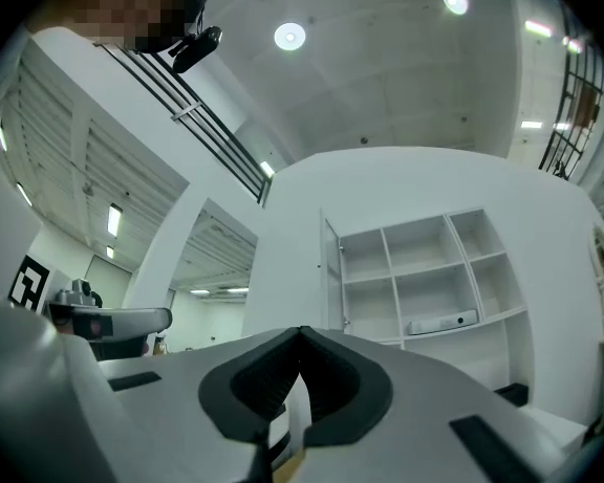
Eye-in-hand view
more distant: point column 330, row 260 or point column 333, row 210 ... Point column 333, row 210
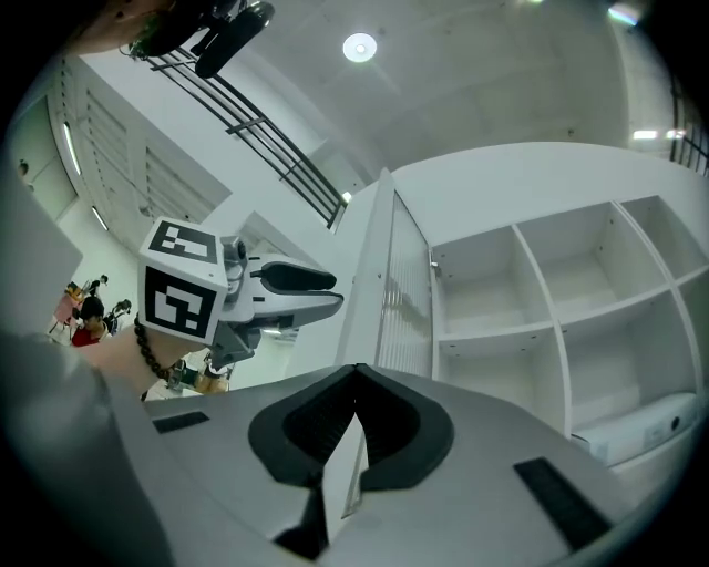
more distant: point column 296, row 281 or point column 335, row 428 ... Point column 296, row 281
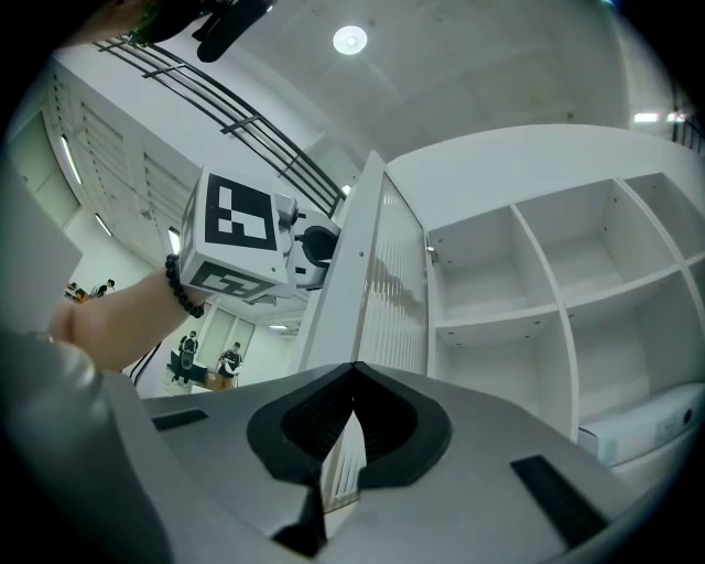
more distant: point column 393, row 150 or point column 203, row 255 ... Point column 393, row 150
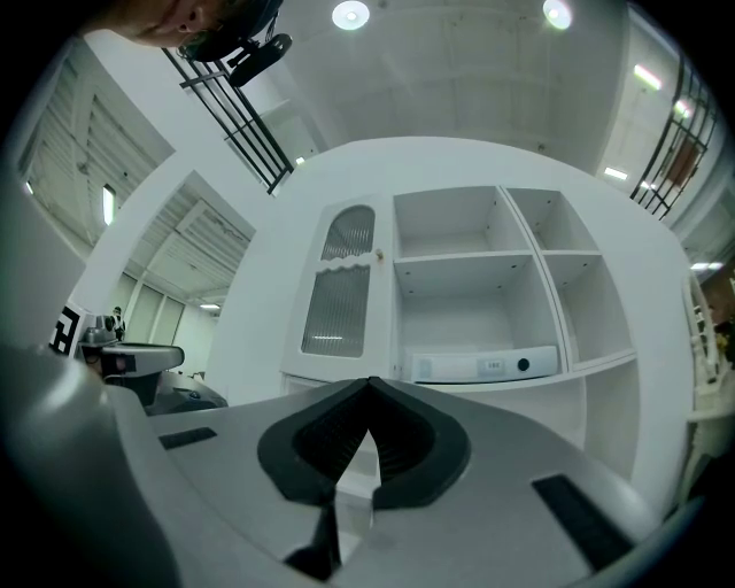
more distant: point column 324, row 159 or point column 301, row 341 ... Point column 324, row 159
